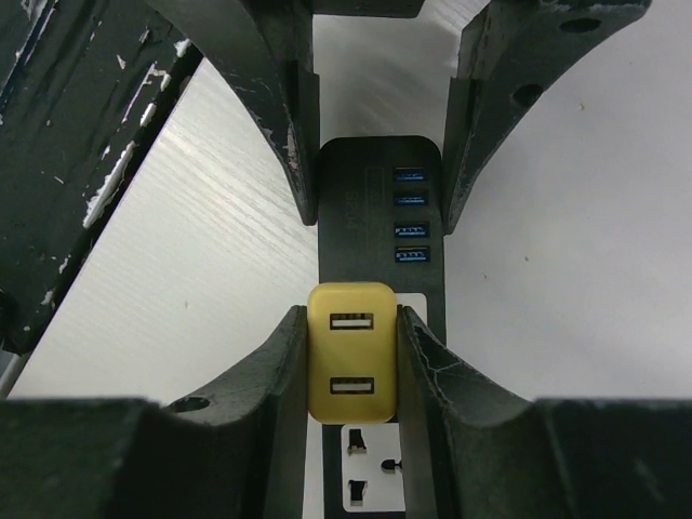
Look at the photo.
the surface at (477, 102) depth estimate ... 5 inches
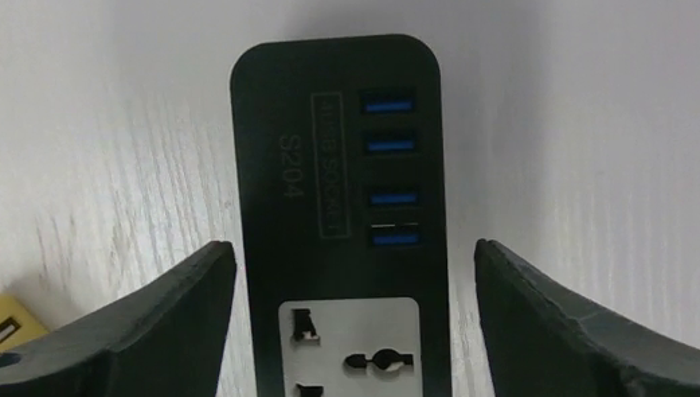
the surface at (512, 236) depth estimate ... 7 inches
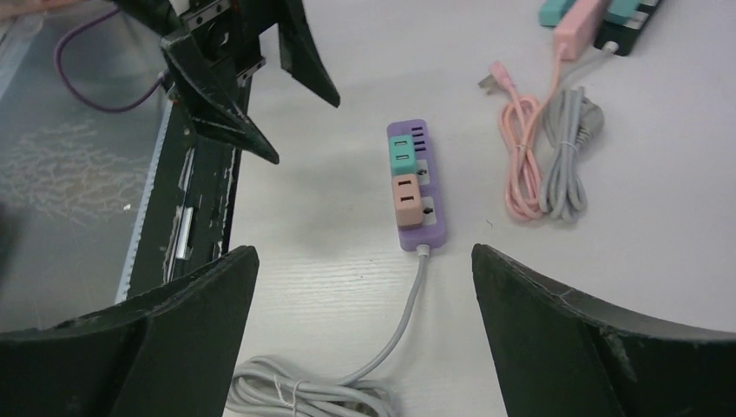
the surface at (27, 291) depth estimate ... 18 inches
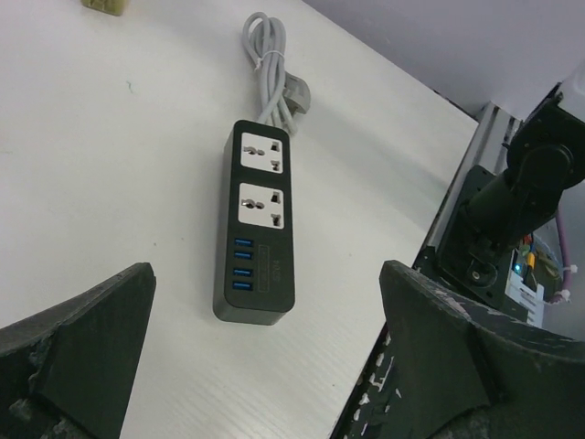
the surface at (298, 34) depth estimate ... 21 inches
